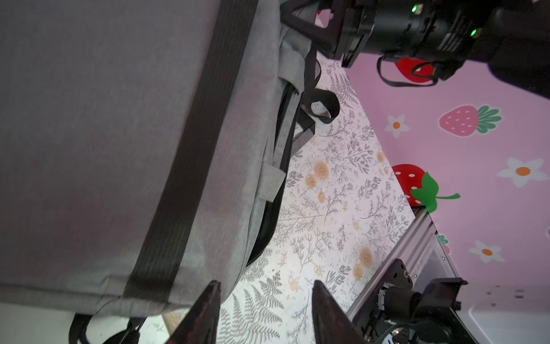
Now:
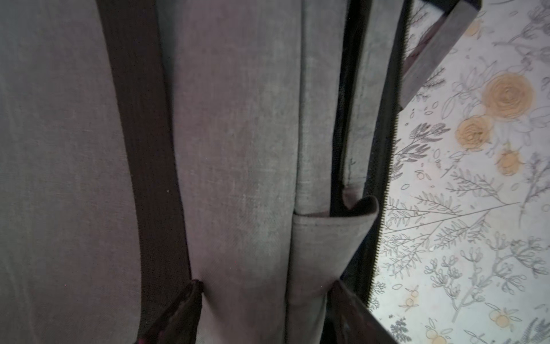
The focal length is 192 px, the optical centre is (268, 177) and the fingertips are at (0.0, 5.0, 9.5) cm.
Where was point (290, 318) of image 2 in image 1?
[255, 205]
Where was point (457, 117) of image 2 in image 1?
[306, 172]
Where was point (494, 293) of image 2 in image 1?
[315, 257]
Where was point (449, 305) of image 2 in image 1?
[299, 263]
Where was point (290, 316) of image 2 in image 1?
[255, 205]
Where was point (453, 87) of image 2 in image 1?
[305, 160]
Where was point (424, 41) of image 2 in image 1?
[296, 137]
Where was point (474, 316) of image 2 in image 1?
[308, 269]
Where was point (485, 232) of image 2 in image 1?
[313, 226]
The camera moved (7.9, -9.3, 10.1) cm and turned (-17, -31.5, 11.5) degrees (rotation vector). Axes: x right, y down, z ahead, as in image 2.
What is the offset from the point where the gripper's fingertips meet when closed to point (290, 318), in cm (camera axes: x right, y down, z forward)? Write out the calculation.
Match in image 1: (255, 205)
Lens distortion: small
Without the rotation = (255, 205) rotated by (17, 31.5, -11.5) degrees = (369, 137)
Shift in y = 137 − 318 = -181 px
Pixels from centre = 137 − 177 = -40 px
Depth = (focal length × move down − pixels from centre × move ahead) ÷ shift = (192 × (-9.3) − (-40) × 10.1) ÷ (-181) = (-1785.6 − (-404)) ÷ (-181) = -1381.6 ÷ (-181) = 7.6 cm
Right of the camera ≈ 0.9 cm
Down from the camera ≈ 5.2 cm
From the fingertips = (right, down, depth) − fingertips = (0.9, 5.2, 7.6) − (0.0, 5.0, 9.5) = (0.9, 0.2, -1.9) cm
Between the fingers? yes
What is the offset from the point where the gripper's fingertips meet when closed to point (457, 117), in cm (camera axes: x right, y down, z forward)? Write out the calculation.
Match in image 1: (306, 172)
Lens distortion: small
Without the rotation = (306, 172) rotated by (17, 31.5, -11.5) degrees = (444, 74)
Shift in y = 74 − 117 = -43 px
Pixels from centre = 74 − 177 = -103 px
Depth = (focal length × move down − pixels from centre × move ahead) ÷ shift = (192 × (-9.3) − (-103) × 10.1) ÷ (-43) = (-1785.6 − (-1040.3)) ÷ (-43) = -745.3 ÷ (-43) = 17.3 cm
Right of the camera ≈ 17.1 cm
Down from the camera ≈ -5.1 cm
From the fingertips = (right, down, depth) − fingertips = (17.1, -5.1, 17.3) − (0.0, 5.0, 9.5) = (17.1, -10.1, 7.8) cm
Between the fingers? no
